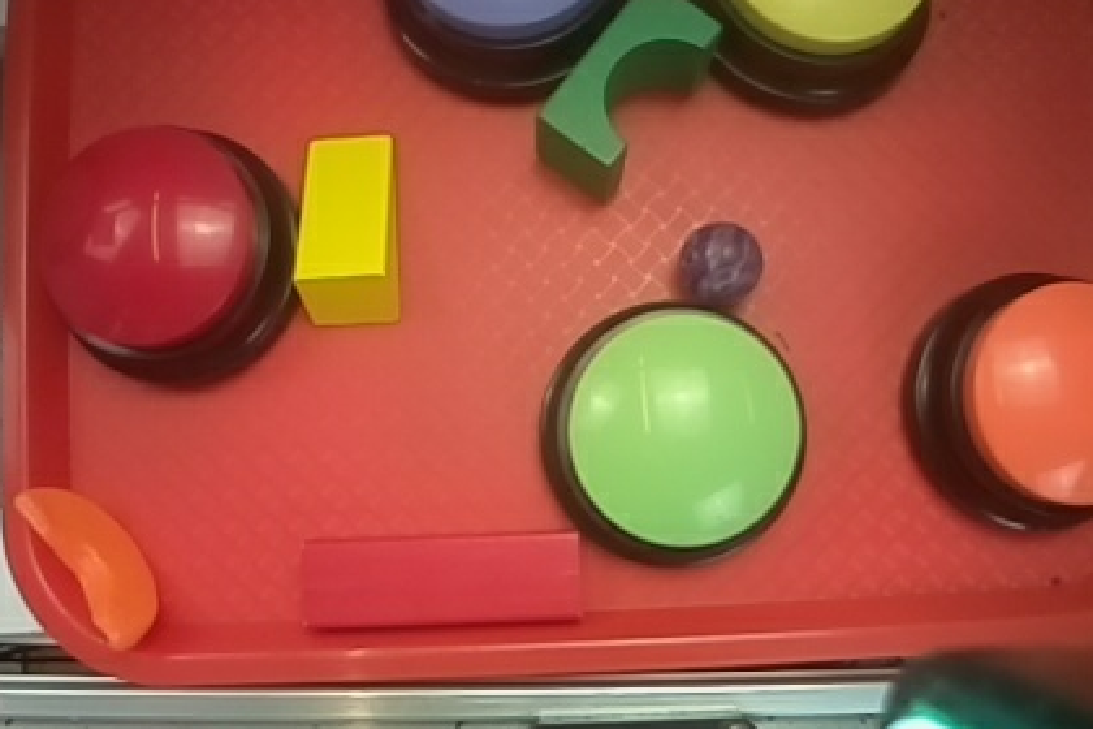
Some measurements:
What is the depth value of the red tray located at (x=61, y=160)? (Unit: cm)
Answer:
The red tray located at (x=61, y=160) sits about 29.3 cm away.
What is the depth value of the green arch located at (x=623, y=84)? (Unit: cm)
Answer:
The green arch located at (x=623, y=84) sits about 28.3 cm away.
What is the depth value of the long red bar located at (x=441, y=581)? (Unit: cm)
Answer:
The long red bar located at (x=441, y=581) sits about 27.6 cm away.
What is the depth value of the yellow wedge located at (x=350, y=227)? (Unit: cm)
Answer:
The yellow wedge located at (x=350, y=227) sits about 27.5 cm away.
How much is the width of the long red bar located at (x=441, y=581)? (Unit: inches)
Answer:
It's about 1.1 in across.
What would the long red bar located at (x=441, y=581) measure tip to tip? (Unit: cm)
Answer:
Approximately 9.0 cm.
